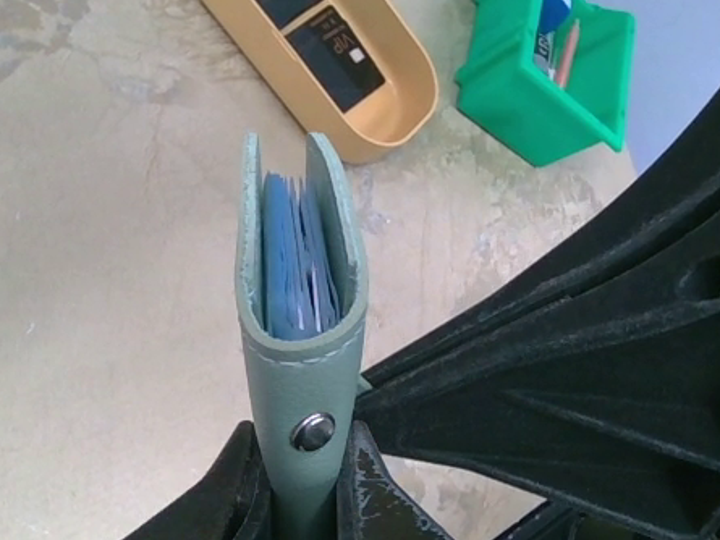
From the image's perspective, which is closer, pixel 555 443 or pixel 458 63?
pixel 555 443

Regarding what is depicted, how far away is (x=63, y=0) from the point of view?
0.40 meters

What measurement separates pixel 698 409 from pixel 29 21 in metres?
0.39

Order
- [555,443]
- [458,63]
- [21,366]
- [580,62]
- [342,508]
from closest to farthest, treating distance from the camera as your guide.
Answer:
[342,508], [555,443], [21,366], [458,63], [580,62]

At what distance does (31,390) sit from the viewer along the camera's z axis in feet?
1.11

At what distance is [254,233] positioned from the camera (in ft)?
0.37

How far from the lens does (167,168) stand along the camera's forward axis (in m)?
0.41

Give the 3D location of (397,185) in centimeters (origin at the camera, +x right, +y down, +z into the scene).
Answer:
(2.7, -6.1, 51.4)

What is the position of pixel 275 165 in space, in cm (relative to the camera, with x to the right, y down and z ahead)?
(-5.5, -6.7, 45.6)

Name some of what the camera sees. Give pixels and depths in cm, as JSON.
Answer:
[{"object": "green bin", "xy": [512, 88], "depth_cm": 52.8}, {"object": "tan oval tray", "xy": [411, 109], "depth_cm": 50.8}, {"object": "card holder", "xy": [298, 371], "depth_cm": 9.0}]

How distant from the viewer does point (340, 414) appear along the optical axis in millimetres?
98

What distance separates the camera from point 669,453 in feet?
0.46

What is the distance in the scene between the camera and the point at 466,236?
545 mm

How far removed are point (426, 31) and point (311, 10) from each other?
4.56 inches

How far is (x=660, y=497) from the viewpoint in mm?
150

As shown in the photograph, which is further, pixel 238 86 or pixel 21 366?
pixel 238 86

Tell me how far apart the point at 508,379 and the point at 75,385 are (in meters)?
0.28

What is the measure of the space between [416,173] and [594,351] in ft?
1.32
